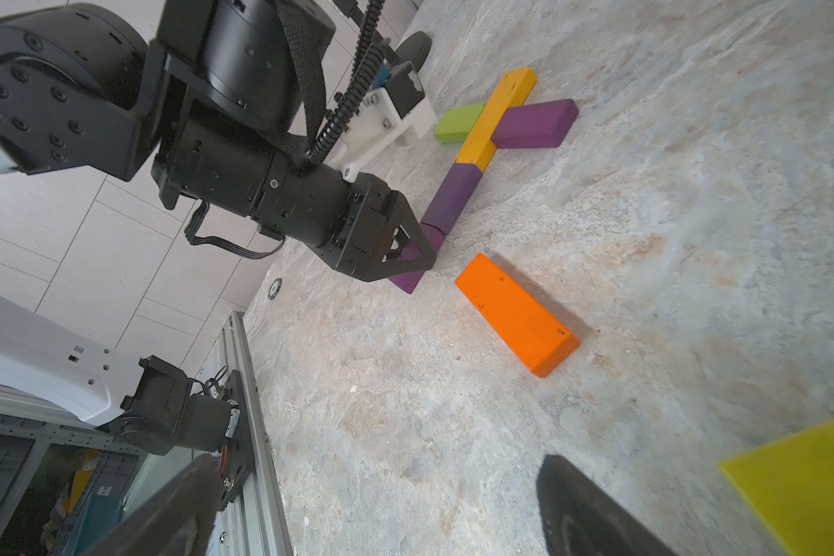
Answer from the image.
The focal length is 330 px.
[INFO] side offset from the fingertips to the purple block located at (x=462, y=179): Right by 0.07 m.
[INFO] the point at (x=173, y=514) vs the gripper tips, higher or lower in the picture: Lower.
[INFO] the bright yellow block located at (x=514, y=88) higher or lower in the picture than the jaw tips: Higher.
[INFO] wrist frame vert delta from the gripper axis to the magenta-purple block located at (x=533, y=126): Up by 0.07 m.
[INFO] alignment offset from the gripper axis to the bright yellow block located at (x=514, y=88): Right by 0.12 m; up by 0.10 m.
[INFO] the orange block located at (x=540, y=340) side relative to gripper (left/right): Right.
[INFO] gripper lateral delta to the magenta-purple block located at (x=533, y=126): Right by 0.12 m.
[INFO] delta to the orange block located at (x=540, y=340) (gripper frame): Right by 0.09 m; down by 0.02 m; forward by 0.09 m.
